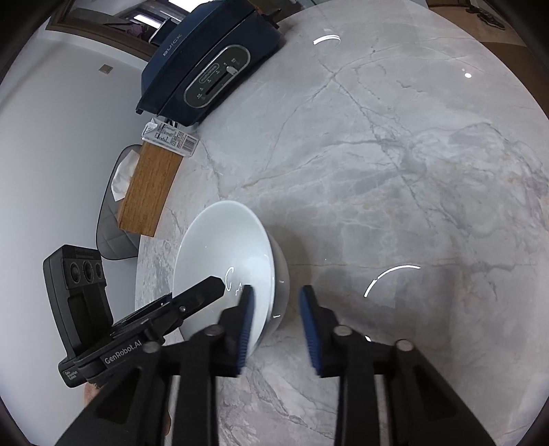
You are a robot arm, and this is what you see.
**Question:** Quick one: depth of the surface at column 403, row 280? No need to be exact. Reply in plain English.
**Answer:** The depth is 114 mm.

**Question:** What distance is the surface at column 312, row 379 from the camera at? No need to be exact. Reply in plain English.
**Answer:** Around 134 mm.

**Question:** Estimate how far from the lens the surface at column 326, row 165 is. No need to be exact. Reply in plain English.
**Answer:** Around 170 mm.

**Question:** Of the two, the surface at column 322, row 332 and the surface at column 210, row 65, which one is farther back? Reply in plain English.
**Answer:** the surface at column 210, row 65

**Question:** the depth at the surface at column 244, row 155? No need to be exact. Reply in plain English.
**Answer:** It's about 250 mm away.

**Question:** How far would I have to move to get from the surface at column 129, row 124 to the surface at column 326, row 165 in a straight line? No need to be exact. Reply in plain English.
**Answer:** About 1260 mm apart.

